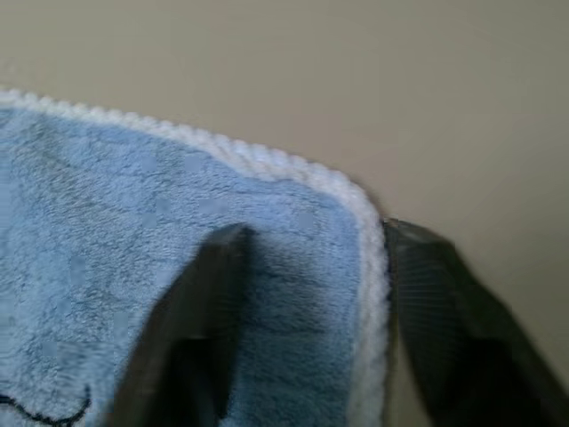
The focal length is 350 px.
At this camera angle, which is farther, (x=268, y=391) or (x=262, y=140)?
(x=262, y=140)

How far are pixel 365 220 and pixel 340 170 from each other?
0.019 meters

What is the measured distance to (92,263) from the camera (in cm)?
10.1

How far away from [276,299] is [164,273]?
32 millimetres

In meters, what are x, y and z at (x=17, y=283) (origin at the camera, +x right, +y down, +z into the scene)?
(-0.077, 0.021, 0.102)

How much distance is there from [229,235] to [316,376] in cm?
4.1

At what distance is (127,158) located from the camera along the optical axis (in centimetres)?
11.3

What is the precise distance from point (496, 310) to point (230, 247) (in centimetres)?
5.6

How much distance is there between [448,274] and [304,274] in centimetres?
3.7

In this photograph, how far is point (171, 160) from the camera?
11.2cm

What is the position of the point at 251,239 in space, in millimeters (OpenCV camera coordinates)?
(-8, 7, 98)

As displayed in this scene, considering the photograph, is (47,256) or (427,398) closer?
(427,398)

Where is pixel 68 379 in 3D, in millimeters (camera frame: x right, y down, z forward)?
(-55, 43, 90)

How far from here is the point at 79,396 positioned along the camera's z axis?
8.8cm

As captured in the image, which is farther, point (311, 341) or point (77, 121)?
point (77, 121)

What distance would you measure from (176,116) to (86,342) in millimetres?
76

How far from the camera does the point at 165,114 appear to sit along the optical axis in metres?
0.122

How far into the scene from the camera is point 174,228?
10.2 centimetres

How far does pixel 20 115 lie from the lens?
12.4 cm

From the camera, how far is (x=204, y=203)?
105 millimetres

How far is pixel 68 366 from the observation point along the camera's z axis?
0.091 metres
